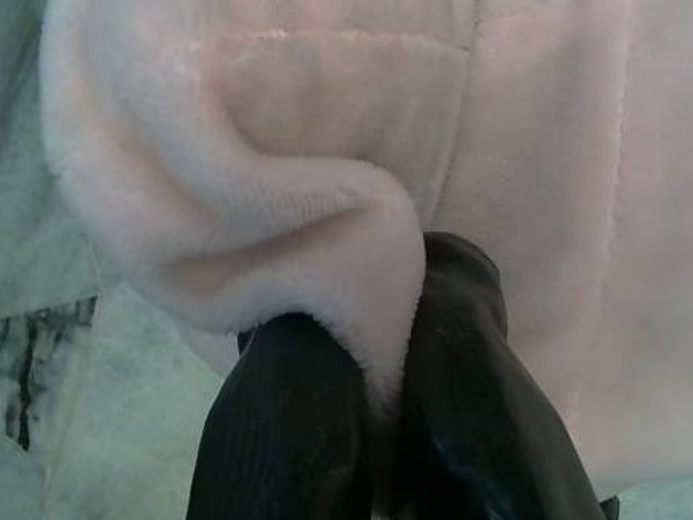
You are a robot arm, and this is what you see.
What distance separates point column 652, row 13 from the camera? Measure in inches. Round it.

4 in

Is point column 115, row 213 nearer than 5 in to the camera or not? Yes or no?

Yes

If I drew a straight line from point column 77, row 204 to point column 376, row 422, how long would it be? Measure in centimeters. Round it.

4 cm

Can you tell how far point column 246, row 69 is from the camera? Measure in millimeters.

63 mm

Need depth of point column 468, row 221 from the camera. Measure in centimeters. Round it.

10 cm

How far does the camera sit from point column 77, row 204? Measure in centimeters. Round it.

6 cm

